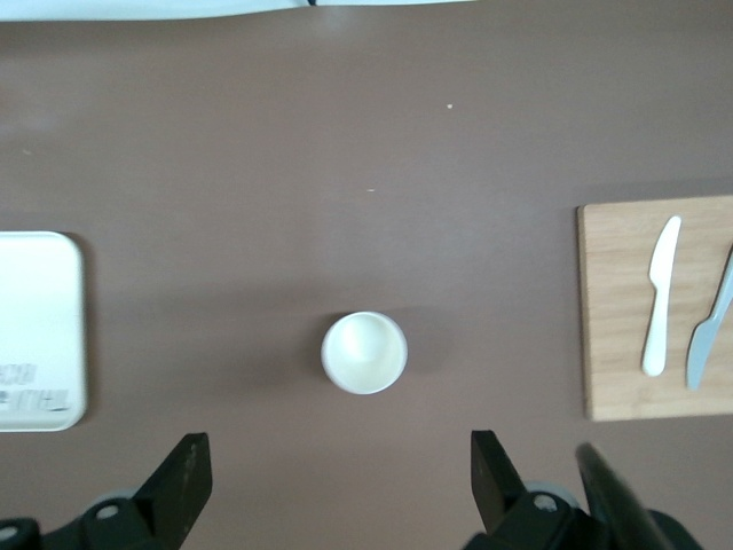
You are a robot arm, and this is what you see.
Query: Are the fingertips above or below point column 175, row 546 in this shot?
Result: above
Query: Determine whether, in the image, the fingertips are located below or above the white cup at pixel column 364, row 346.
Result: below
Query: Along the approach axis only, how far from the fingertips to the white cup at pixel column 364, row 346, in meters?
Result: 0.291 meters
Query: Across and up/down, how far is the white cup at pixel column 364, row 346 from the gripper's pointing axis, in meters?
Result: 0.009 meters right / 0.046 meters down
